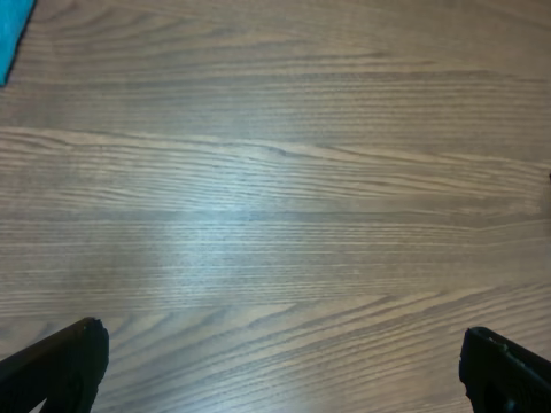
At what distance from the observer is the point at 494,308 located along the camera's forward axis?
440mm

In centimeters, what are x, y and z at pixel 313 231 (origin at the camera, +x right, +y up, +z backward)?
(4.0, -2.6, -38.4)

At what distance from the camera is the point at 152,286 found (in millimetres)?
332

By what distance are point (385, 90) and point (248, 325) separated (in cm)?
30.4

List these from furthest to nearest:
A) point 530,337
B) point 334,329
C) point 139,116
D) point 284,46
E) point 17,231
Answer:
1. point 530,337
2. point 284,46
3. point 334,329
4. point 139,116
5. point 17,231

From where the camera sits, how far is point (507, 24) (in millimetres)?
512

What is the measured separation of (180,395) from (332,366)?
14.7cm

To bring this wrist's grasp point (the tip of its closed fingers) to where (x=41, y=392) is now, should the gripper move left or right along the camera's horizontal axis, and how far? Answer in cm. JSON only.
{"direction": "left", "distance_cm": 4.7}

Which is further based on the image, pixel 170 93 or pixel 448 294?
pixel 448 294

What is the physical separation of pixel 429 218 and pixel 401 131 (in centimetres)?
10.7

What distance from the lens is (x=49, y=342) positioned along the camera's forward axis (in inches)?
3.07

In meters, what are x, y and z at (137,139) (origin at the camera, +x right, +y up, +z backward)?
(-0.126, 0.061, -0.345)

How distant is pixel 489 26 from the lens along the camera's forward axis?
1.642 feet

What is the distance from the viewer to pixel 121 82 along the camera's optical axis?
0.35 m

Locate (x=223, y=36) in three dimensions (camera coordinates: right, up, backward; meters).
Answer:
(-0.053, 0.175, -0.384)

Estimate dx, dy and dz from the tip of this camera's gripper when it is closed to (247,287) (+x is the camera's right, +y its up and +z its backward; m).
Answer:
(-0.028, -0.043, -0.261)

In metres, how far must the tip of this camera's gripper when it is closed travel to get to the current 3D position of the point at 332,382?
0.31

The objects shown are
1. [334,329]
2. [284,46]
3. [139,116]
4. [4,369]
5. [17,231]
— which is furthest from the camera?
[284,46]

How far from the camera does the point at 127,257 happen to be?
0.33m

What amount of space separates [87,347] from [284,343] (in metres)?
0.29

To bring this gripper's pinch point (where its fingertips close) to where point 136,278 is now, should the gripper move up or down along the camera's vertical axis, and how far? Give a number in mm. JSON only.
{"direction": "down", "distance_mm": 29}

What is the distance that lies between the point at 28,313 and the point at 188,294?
0.13 metres

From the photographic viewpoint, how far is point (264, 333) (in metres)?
0.36

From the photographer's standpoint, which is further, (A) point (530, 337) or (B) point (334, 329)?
(A) point (530, 337)

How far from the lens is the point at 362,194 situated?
406 millimetres

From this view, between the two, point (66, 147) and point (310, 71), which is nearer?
point (66, 147)

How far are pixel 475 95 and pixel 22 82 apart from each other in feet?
1.65
